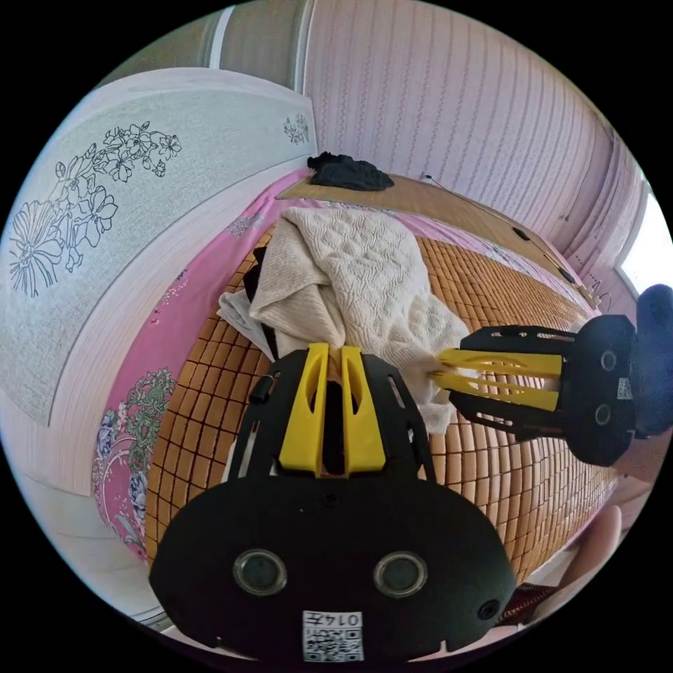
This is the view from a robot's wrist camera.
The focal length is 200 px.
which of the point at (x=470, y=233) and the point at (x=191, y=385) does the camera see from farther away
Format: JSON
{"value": "point at (x=470, y=233)"}

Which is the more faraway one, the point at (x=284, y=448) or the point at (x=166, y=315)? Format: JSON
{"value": "point at (x=166, y=315)"}

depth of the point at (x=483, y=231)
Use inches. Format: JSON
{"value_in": 28.2}

